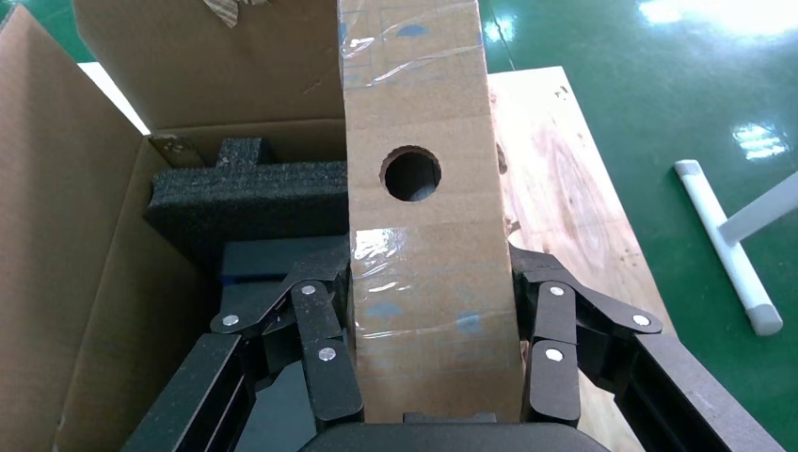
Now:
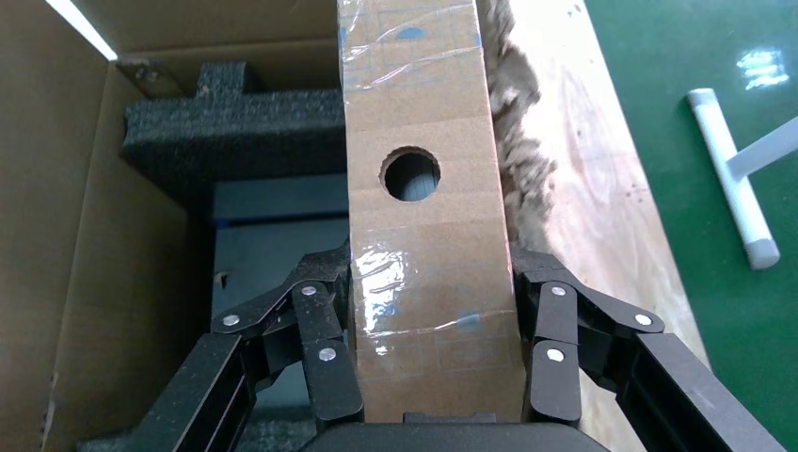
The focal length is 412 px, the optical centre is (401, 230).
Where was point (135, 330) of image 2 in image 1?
[140, 381]
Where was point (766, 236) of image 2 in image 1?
[766, 302]
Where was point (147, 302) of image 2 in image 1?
[153, 354]
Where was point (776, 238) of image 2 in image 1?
[776, 304]
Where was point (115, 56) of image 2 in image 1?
[148, 132]
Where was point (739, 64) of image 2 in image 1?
[721, 138]
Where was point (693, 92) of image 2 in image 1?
[679, 163]
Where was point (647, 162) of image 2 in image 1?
[639, 228]
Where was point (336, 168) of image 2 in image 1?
[336, 230]
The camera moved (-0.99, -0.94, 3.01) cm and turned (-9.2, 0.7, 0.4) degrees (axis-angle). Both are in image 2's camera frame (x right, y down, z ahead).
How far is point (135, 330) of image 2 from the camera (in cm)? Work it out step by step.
Same point in image 1: (140, 381)
Lens distortion: small
With the camera's turn undone = (140, 381) rotated by (9.2, -0.7, -0.4) degrees = (145, 312)
Parallax in y = 312 - 330 = -18 px
Pixels from centre = 312 - 230 = 82 px
Depth = (focal length · move down - pixels from centre · move ahead) / parallax = (412 · (-0.94) - 82 · 3.01) / (-18) = (-387.28 - 246.82) / (-18) = -634.1 / (-18) = 35.2 cm
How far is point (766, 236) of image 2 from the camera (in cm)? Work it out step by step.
Same point in image 1: (766, 302)
Lens distortion: small
With the camera's turn undone = (766, 302) rotated by (9.2, -0.7, -0.4) degrees = (752, 232)
Parallax in x = 752 - 766 = -14 px
Pixels from centre = 752 - 401 = 351 px
Depth = (focal length · move right - pixels from centre · move ahead) / parallax = (412 · (-0.99) - 351 · 3.01) / (-14) = (-407.88 - 1056.51) / (-14) = -1464.39 / (-14) = 104.6 cm
